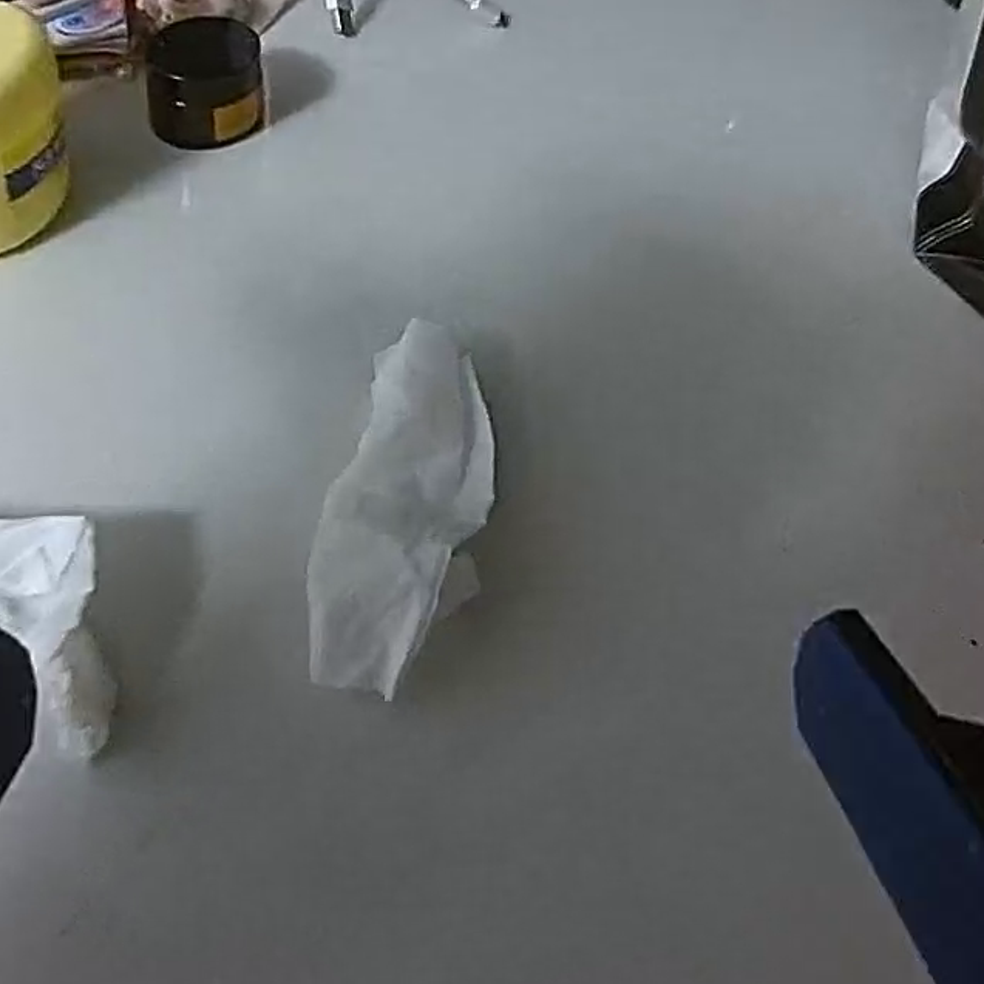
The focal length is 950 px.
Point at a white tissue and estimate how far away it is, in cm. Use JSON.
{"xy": [416, 495], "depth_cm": 28.7}
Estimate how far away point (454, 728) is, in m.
0.254
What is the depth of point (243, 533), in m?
0.285
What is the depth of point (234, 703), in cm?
25.2
